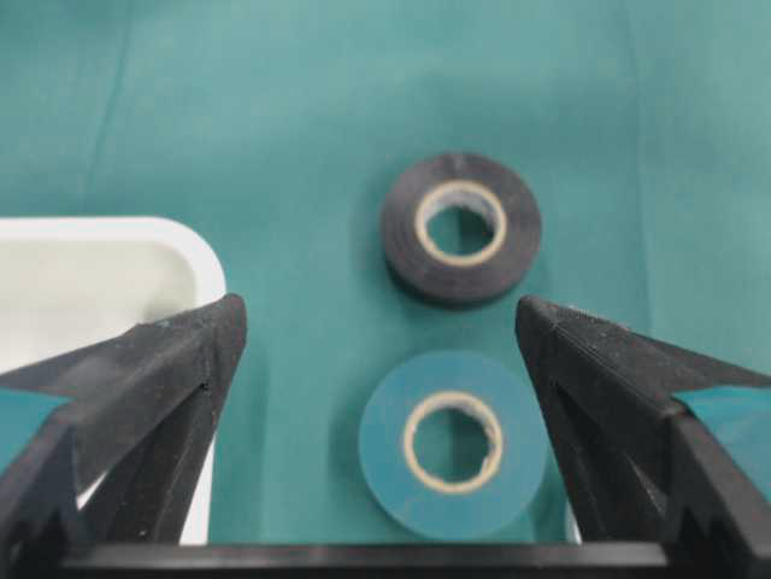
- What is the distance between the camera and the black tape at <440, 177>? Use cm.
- around 32.8 cm
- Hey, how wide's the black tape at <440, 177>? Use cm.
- around 6.6 cm
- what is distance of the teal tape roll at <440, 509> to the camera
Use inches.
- around 11.2 in
